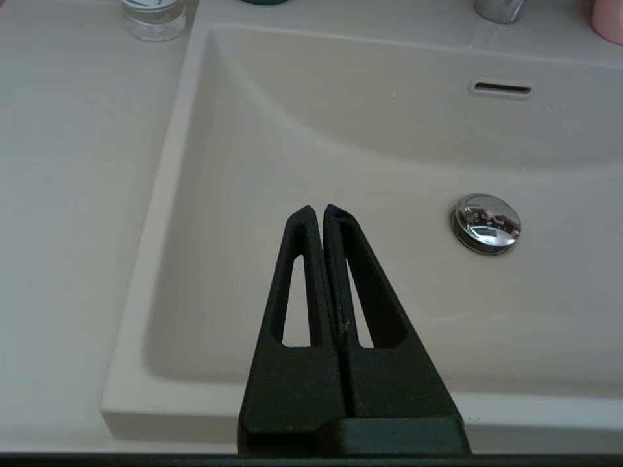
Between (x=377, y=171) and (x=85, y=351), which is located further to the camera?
(x=377, y=171)

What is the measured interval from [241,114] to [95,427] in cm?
29.2

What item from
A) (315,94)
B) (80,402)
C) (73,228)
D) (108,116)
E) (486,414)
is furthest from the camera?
(315,94)

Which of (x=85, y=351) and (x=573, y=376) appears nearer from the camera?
(x=85, y=351)

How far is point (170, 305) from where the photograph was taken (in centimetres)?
24.1

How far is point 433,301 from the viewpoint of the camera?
0.395 meters

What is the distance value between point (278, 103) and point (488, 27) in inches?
8.97

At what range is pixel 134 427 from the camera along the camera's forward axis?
197 millimetres

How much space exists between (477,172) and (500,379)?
23.4 centimetres

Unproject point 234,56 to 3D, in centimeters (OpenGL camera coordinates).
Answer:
(-7.4, 16.8, -39.3)

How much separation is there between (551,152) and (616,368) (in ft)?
0.760

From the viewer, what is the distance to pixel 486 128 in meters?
0.463

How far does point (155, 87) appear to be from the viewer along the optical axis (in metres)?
0.400

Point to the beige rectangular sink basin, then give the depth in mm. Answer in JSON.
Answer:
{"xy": [320, 149], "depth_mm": 454}

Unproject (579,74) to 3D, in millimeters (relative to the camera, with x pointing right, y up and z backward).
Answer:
(264, 157, -430)

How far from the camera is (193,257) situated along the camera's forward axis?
0.279 meters

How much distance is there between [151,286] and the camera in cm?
22.0

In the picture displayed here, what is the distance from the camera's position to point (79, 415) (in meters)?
0.237
